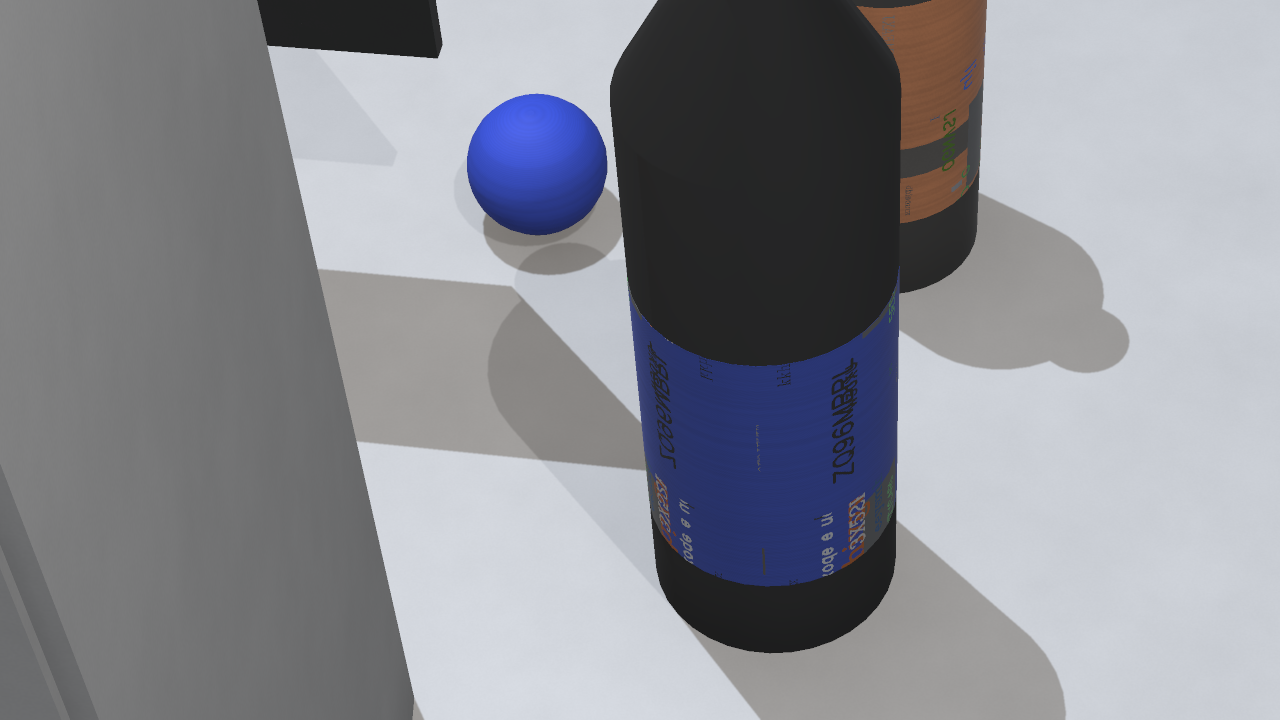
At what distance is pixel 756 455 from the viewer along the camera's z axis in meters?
0.87

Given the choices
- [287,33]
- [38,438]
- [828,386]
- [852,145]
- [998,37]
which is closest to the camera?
[38,438]

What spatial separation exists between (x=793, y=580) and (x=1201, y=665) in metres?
0.15

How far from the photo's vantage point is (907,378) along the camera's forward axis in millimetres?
1032

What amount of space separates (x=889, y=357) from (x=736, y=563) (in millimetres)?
96

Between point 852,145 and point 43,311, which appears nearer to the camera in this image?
point 43,311

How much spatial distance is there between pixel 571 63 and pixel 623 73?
36.7 cm

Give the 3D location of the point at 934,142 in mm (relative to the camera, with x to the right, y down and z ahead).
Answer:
(111, -82, 1005)

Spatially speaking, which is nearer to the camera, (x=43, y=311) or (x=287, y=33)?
(x=43, y=311)

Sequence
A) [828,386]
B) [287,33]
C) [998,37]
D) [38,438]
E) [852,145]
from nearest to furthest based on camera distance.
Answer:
1. [38,438]
2. [852,145]
3. [828,386]
4. [287,33]
5. [998,37]

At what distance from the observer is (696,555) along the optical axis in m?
0.92

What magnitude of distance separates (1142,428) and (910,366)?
92 mm

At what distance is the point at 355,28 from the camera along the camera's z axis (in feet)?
3.28

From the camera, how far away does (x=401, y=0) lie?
3.235ft

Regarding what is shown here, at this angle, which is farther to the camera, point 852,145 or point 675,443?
point 675,443

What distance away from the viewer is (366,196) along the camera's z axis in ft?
3.67

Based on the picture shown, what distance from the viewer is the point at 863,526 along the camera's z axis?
0.92m

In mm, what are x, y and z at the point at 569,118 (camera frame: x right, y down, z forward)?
(-28, -96, 1064)

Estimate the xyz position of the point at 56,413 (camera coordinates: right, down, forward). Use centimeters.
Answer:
(-11.0, 1.0, 50.1)

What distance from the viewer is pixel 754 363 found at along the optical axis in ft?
2.74

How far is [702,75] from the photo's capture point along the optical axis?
2.523 ft

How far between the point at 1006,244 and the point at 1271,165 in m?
0.12

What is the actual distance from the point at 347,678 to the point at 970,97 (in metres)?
0.35
